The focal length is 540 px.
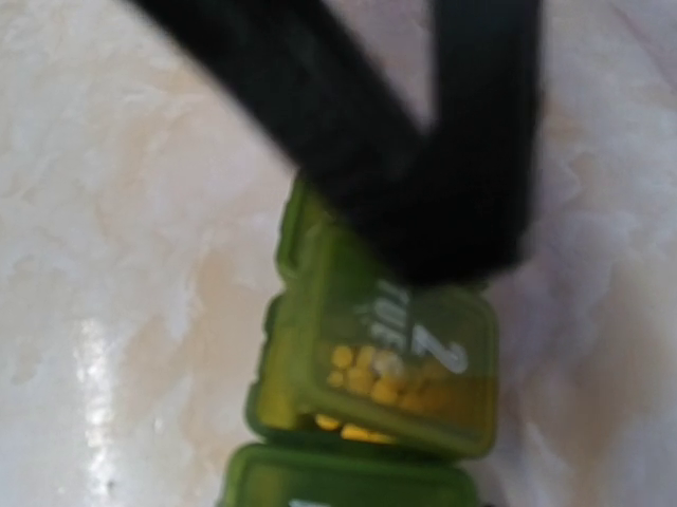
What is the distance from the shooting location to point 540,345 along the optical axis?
118 millimetres

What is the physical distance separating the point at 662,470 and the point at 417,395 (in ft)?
0.225

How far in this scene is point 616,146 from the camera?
15.0 centimetres

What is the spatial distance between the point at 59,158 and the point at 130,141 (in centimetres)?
2.2

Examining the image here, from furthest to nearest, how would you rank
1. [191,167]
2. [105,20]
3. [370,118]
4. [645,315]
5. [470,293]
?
[105,20], [191,167], [645,315], [470,293], [370,118]

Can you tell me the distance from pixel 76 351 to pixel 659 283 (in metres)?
0.144

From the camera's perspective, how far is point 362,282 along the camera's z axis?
0.080 metres

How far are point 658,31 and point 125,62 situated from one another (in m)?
0.200

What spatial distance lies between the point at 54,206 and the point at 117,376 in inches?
2.23

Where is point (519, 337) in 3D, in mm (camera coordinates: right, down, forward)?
(43, 19, 119)

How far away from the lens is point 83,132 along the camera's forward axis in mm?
155

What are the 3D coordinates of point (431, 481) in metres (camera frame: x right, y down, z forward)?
(0.015, 0.035, 0.079)

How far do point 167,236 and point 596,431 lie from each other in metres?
0.112

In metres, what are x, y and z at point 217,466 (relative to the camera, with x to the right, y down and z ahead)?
(-0.024, 0.043, 0.105)

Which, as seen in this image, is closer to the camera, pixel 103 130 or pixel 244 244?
pixel 244 244

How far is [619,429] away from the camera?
0.107 m

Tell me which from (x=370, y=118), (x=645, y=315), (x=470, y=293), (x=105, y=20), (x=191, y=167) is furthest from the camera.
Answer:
(x=105, y=20)

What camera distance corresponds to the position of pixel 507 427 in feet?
0.355

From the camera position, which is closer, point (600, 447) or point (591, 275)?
point (600, 447)

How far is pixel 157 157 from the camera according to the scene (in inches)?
5.85

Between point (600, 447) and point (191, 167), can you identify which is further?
point (191, 167)

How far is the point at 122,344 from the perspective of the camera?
119 millimetres

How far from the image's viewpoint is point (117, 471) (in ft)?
0.341
